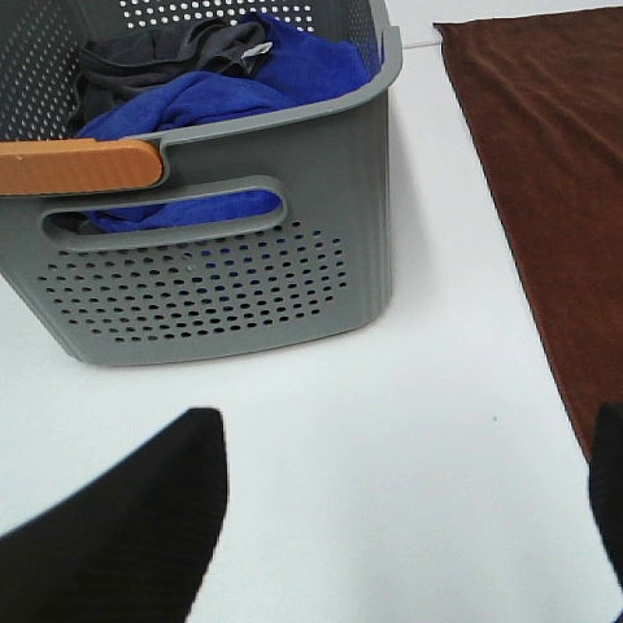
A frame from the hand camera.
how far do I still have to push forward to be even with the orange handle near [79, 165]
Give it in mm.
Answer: 186
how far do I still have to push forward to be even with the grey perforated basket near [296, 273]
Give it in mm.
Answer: 261
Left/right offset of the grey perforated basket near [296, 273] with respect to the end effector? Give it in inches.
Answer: 2.5 to the left
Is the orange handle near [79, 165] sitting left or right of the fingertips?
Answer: left
